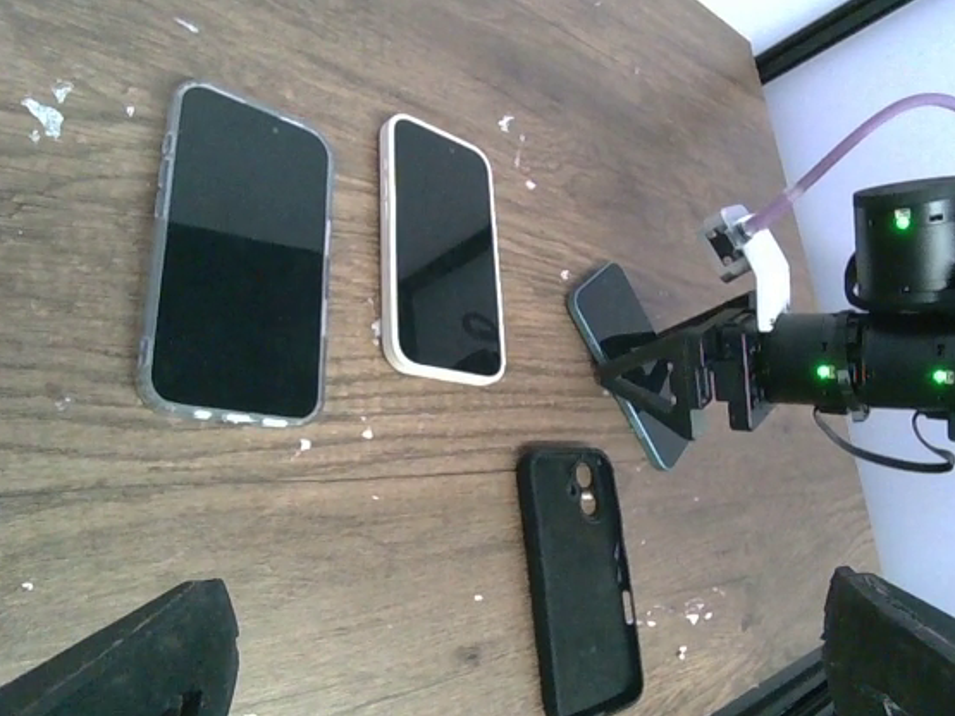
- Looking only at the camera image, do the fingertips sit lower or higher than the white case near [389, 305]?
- The fingertips are lower in the camera image.
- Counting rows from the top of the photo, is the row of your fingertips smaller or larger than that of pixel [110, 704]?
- The row number is smaller for the fingertips.
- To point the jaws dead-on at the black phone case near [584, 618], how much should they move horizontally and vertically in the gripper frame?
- About 3.3 cm to the right and 22.0 cm down.
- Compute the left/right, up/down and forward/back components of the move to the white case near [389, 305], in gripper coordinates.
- The fingertips will meet the white case near [389, 305] after a gripper-frame move of 6.9 cm to the left, 4.2 cm down and 25.2 cm forward.
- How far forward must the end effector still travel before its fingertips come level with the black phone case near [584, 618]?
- That'd be 21.9 cm.
